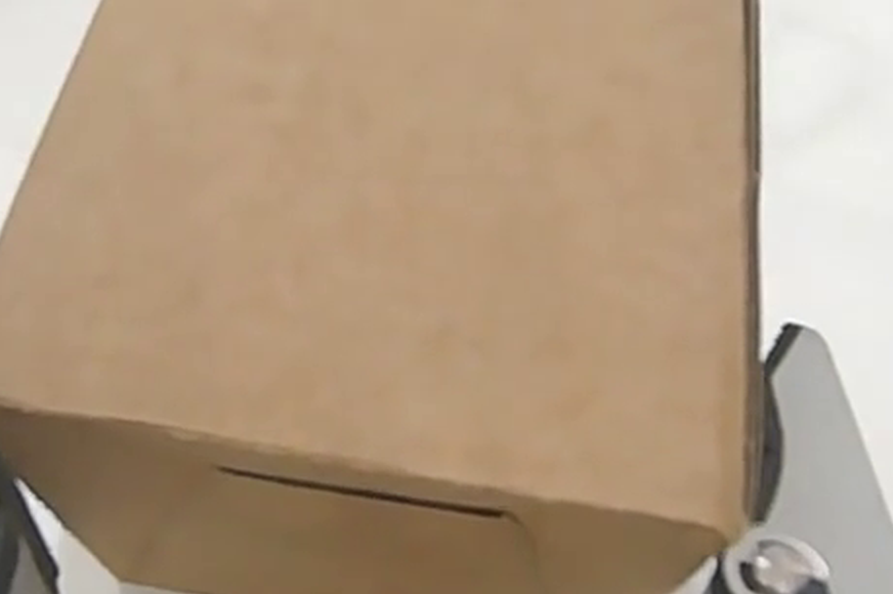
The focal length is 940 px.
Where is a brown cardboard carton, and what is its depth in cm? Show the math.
Pixel: (370, 286)
Endpoints: (37, 150), (755, 360)
Apparent span = sqrt((755 - 37)^2 + (360 - 150)^2) = 748 px
Actual span: about 7.9 cm
Depth = focal length * actual span / apparent span = 940 * 7.9 / 748 = 9.9 cm
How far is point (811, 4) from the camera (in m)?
0.23
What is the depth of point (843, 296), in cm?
19.2
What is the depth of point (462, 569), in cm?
11.1
